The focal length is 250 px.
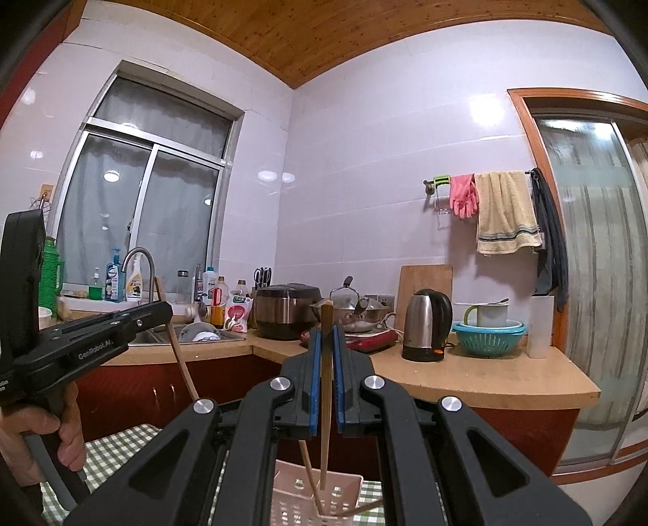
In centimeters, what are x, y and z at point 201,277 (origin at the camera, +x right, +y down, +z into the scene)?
(-68.3, 2.6, 124.3)

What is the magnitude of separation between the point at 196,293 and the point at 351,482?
123.0 cm

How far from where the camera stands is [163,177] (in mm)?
1285

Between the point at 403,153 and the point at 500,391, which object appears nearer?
the point at 500,391

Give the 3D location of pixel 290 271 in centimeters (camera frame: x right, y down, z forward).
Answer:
(-23.9, -1.1, 165.0)

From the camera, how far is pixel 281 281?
5.546 ft

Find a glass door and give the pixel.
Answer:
(600,304)

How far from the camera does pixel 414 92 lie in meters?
1.179

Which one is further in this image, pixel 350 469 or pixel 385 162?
pixel 385 162

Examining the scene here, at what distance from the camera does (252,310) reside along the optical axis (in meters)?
1.234

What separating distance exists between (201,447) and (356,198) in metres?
1.433

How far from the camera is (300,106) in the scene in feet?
6.030

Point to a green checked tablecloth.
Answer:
[118, 445]

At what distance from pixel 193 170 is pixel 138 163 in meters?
0.433

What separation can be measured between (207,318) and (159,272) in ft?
1.522

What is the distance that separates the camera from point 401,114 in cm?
123.3

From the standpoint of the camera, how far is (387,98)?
130.0 centimetres

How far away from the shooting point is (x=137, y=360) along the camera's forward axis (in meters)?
0.551

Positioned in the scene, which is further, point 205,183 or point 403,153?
point 205,183
